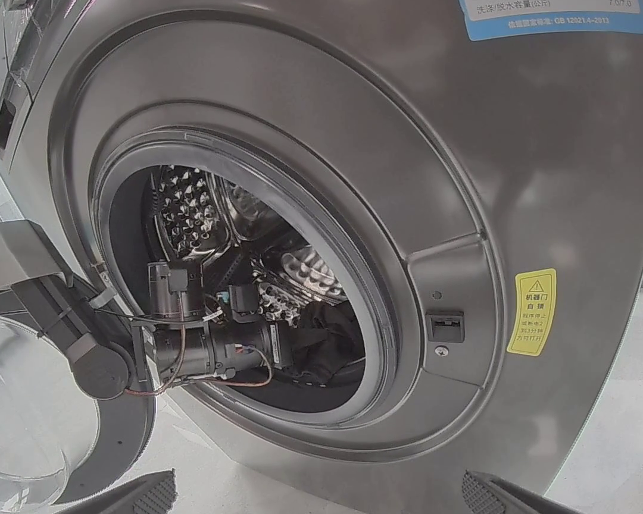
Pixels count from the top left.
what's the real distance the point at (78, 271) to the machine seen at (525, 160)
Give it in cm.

distance from the point at (78, 271) to the machine seen at (525, 160) is roughly 46.5 centimetres

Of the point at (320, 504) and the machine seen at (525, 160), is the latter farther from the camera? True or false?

false

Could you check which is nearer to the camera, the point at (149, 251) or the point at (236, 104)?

Checking the point at (149, 251) against the point at (236, 104), the one with less depth is the point at (236, 104).

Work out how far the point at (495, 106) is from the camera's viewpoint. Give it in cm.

From the lens, the point at (495, 106) is about 10.3 centimetres away.

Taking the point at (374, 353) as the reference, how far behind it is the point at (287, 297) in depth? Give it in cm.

Relative to the camera, the point at (287, 297) is deeper than the point at (374, 353) by 40.7 centimetres.

